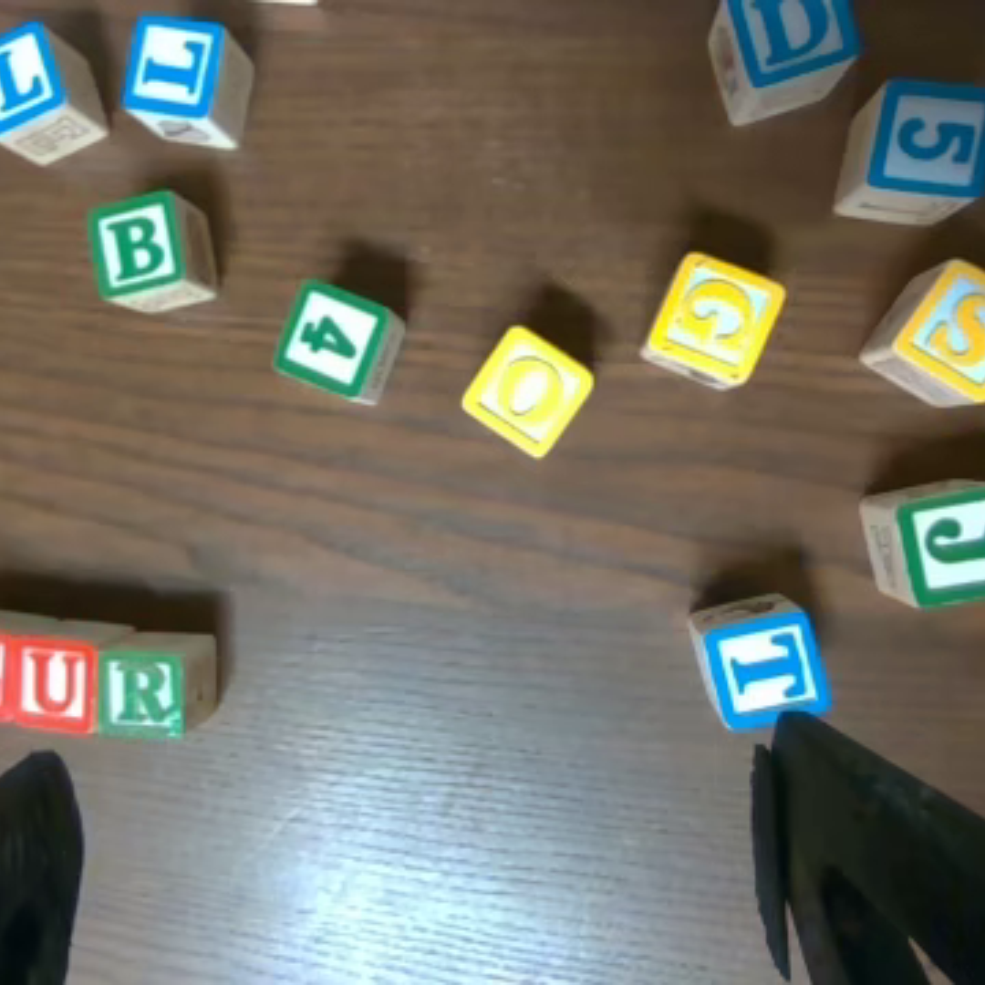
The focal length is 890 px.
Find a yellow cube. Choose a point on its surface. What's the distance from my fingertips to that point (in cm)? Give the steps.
Where the fingertips would meet: at (394, 814), depth: about 9.5 cm
Yellow cube: at (529, 392), depth: about 26.3 cm
Forward = object depth - fingertip depth = 26.3 - 9.5 = 16.8 cm
Right of the fingertips: about 4.0 cm
Down from the fingertips: about -6.3 cm
Distance = sqrt(forward^2 + right^2 + down^2) = sqrt(16.8^2 + 4.0^2 + (-6.3)^2) = 18.4 cm
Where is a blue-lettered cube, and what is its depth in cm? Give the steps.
Position in the image: (190, 77)
Opposite edges: (130, 71), (251, 91)
Apparent size = sqrt((251 - 130)^2 + (91 - 71)^2) = 123 px
Real size: about 3.9 cm
Distance from the camera = focal length * real size / apparent size = 890 * 3.9 / 123 = 28.2 cm
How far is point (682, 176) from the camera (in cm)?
28.1
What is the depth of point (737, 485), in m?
0.282
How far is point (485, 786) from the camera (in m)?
0.300
